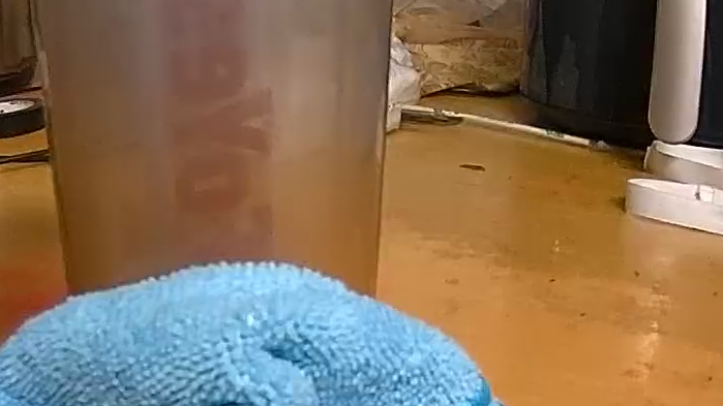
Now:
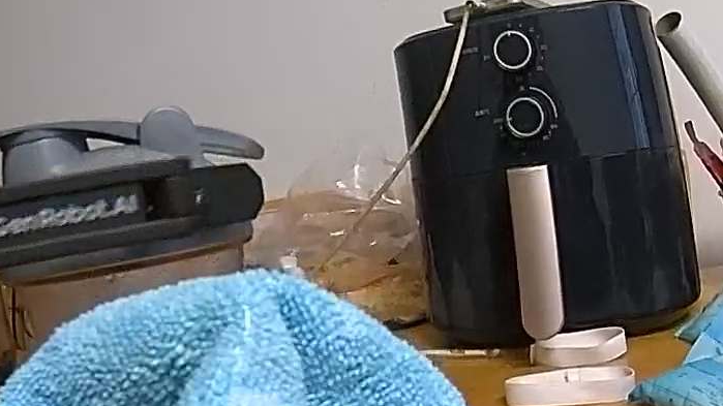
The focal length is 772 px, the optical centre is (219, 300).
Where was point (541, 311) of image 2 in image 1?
[673, 107]
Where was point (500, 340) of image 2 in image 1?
[606, 132]
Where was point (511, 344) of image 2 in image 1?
[620, 141]
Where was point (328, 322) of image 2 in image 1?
moved
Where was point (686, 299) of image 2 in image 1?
out of view
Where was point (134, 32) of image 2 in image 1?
out of view
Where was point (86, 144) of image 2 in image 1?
out of view
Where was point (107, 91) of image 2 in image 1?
out of view
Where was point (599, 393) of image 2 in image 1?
out of view
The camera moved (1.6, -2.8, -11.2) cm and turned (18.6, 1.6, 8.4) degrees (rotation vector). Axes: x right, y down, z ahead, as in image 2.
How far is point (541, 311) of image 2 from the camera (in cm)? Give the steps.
In image 1: (673, 107)
Lens distortion: too large to triangulate
Depth ~ 56.6 cm
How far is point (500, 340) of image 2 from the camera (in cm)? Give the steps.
In image 1: (606, 132)
Lens distortion: too large to triangulate
Depth ~ 64.6 cm
